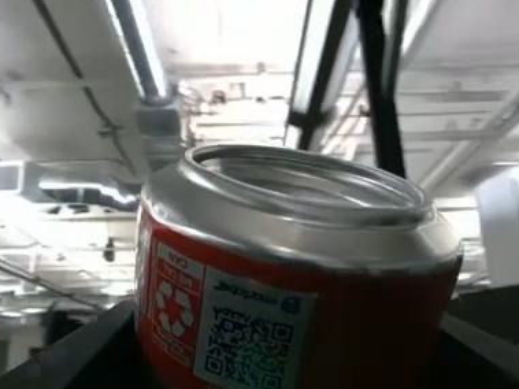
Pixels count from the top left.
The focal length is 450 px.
1. distance from camera to the can in cm? No need to be exact.
Around 7 centimeters
